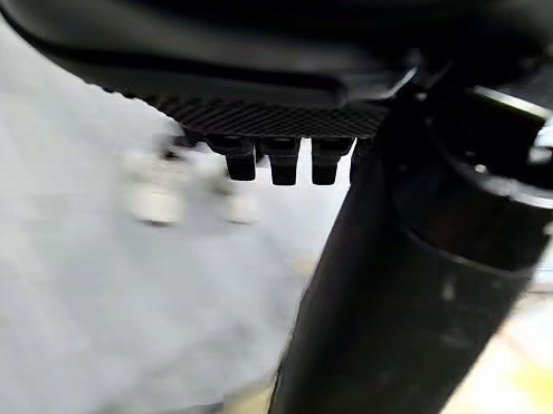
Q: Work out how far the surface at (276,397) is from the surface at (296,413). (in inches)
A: 0.5 in
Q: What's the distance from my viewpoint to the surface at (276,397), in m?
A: 0.088 m
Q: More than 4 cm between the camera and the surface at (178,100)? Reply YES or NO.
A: YES
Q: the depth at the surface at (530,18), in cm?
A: 4.2 cm
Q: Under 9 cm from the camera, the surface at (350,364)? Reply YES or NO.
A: YES
